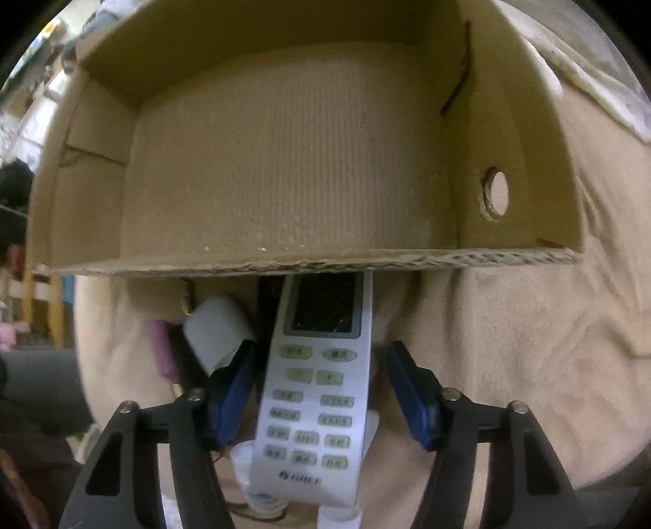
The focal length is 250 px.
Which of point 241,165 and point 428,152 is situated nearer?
point 428,152

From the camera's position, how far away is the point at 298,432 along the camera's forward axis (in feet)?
0.287

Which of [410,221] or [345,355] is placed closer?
[345,355]

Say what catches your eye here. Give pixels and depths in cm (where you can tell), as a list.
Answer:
- white remote (315,390): 9.9 cm
- empty cardboard box (309,259)

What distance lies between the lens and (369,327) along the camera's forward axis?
0.111 metres

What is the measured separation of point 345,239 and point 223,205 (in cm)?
8.8

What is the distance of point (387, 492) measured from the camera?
11.7 centimetres

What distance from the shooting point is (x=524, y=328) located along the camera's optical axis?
115mm

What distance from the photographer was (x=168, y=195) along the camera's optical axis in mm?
169

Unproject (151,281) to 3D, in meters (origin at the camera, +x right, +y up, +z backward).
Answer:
(-0.143, 0.000, -0.173)

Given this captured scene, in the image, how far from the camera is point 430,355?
0.416ft

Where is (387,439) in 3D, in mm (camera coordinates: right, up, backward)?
(38, -94, -125)

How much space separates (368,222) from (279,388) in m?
0.102

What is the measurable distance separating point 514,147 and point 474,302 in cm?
8.8

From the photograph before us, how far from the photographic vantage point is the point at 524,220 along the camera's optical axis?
0.071 m

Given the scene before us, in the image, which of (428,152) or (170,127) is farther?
(170,127)

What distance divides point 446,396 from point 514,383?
0.084 m

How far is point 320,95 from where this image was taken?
5.60 inches
